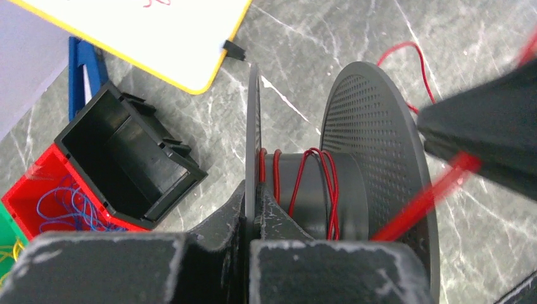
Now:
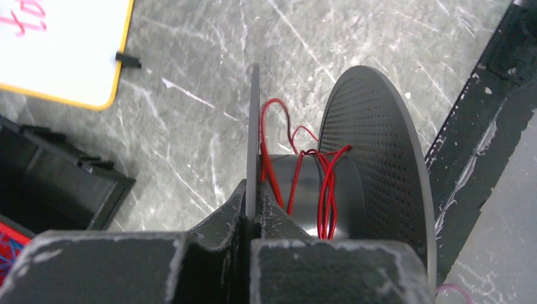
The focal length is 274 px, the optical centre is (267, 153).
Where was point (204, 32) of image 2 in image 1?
[319, 37]
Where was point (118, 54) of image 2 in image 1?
[227, 42]
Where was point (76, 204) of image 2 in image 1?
[147, 179]
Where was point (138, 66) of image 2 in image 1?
[242, 58]
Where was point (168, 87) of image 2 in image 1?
[266, 86]
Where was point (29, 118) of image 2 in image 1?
[130, 86]
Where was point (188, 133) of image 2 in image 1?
[272, 141]
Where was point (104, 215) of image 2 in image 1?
[170, 198]
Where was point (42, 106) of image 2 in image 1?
[144, 76]
